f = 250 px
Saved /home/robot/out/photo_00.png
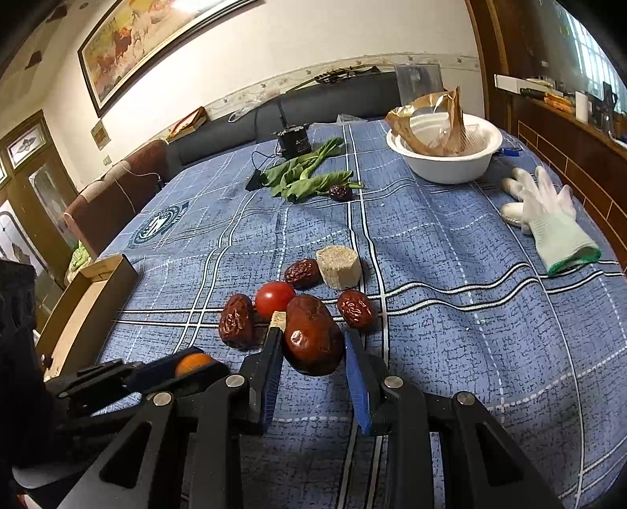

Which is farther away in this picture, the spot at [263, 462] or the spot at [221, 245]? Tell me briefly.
The spot at [221, 245] sits farther back.
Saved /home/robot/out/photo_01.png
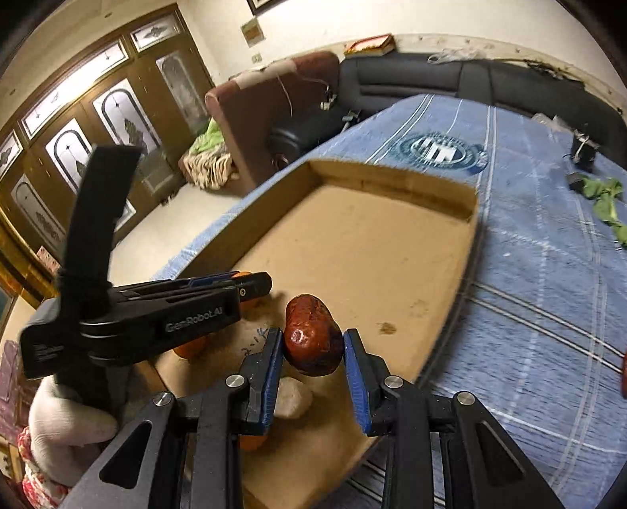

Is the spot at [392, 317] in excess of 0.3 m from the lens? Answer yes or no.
No.
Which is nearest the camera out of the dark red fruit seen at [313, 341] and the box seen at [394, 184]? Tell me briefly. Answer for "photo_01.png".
The closer one is the dark red fruit.
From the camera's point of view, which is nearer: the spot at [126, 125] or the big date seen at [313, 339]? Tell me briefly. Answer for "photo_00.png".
That would be the big date seen at [313, 339].
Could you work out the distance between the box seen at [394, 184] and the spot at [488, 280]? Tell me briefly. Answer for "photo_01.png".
Roughly 0.132 m.
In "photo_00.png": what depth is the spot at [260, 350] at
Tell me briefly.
That's 0.158 m.
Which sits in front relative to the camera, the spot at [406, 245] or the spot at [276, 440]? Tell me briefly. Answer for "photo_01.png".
Should be the spot at [276, 440].
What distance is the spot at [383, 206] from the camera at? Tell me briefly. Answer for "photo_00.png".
The camera is 0.247 m from the spot at [383, 206].
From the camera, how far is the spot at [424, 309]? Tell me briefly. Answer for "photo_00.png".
The depth is 0.140 m.
